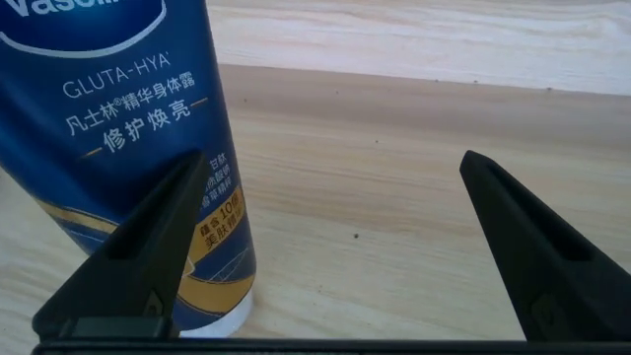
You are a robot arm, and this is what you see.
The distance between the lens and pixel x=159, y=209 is 9 cm.
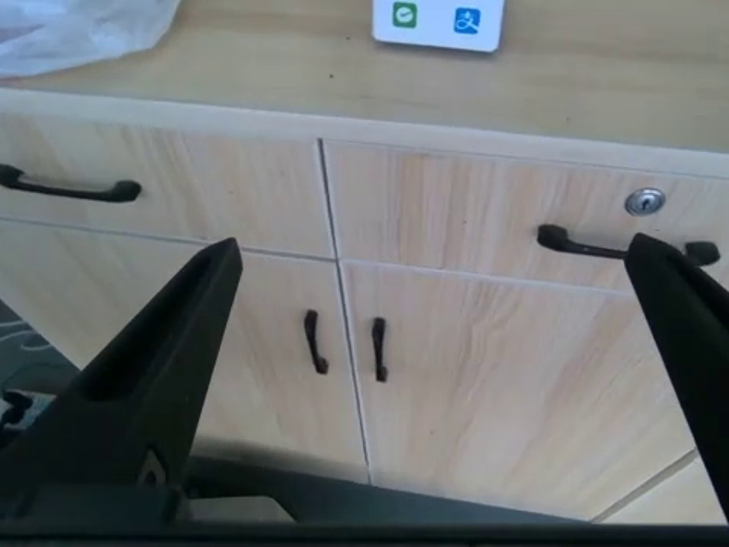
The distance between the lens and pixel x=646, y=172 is 31 cm.
